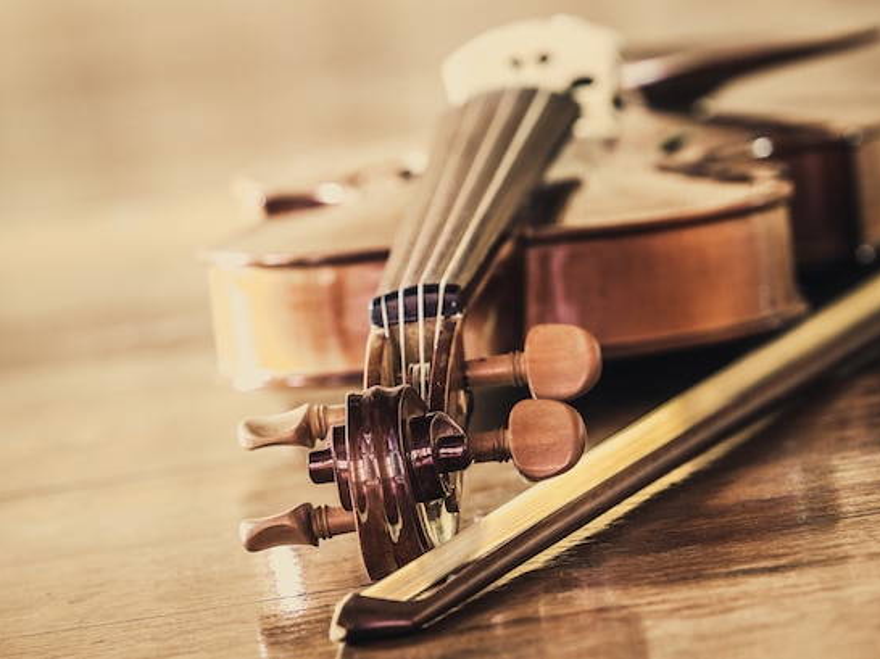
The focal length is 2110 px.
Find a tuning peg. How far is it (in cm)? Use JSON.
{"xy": [523, 442], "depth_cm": 48.5}
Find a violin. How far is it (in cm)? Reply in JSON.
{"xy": [535, 263], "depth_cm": 64.1}
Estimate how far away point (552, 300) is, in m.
0.641
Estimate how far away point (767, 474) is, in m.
0.558
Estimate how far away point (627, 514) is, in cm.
53.5
